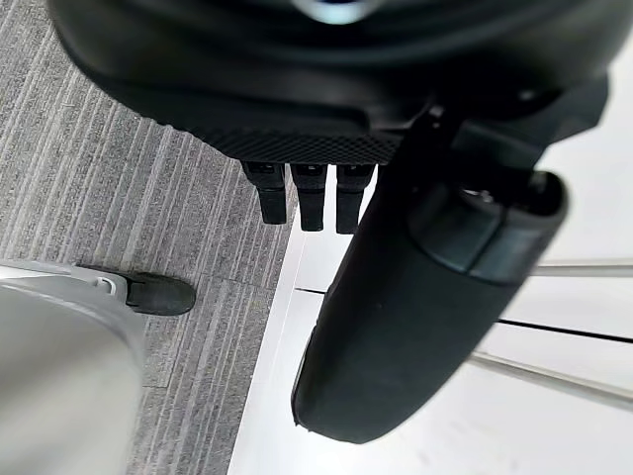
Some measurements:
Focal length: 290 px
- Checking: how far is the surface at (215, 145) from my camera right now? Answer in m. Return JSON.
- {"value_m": 0.081}
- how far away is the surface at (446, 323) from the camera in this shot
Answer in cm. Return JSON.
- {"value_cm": 5.7}
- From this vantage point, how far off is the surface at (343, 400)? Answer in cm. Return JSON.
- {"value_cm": 7.2}
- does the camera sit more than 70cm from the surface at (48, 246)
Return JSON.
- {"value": false}
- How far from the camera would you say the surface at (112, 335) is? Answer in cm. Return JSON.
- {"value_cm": 22.7}
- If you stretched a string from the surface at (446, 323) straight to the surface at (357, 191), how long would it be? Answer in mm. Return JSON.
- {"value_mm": 91}
